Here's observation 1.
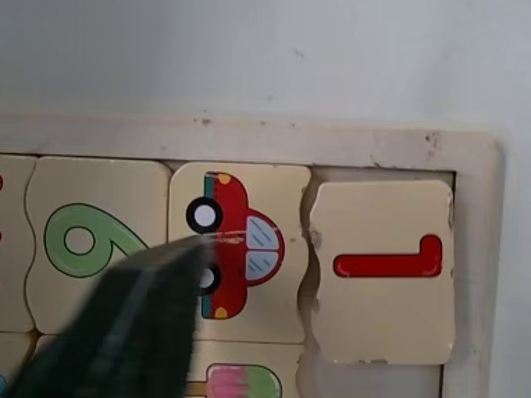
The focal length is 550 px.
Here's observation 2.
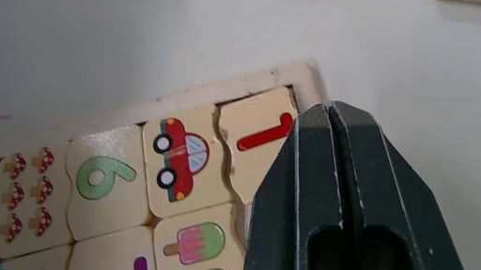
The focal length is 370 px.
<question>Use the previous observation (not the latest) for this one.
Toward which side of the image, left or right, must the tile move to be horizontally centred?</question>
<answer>left</answer>
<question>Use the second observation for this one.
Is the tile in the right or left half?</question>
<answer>left</answer>
